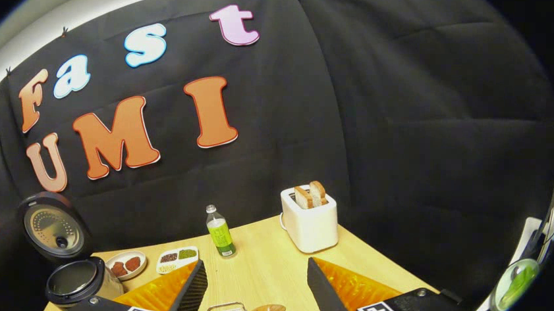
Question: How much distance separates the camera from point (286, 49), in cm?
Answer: 88.6 cm

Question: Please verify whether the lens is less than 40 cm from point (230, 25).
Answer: no

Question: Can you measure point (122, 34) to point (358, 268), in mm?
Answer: 1360 mm

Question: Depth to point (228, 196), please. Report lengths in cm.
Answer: 87.8 cm

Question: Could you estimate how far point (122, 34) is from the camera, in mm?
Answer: 622 mm

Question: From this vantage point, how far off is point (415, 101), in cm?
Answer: 62.3 cm

